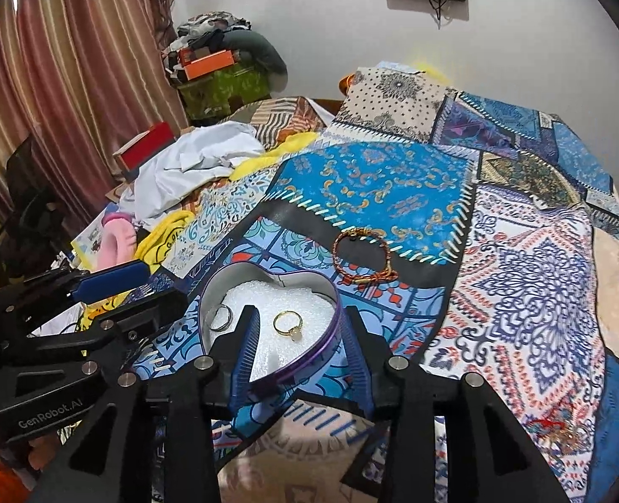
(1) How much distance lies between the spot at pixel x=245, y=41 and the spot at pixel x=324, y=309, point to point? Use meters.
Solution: Approximately 1.600 m
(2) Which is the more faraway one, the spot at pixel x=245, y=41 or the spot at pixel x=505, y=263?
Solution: The spot at pixel x=245, y=41
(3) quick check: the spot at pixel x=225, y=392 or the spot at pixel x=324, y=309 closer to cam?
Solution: The spot at pixel x=225, y=392
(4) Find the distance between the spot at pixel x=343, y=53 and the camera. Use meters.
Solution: Approximately 1.158 m
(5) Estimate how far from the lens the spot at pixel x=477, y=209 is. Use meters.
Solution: Approximately 0.232 m
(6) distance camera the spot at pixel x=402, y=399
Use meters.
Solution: Approximately 0.064 m
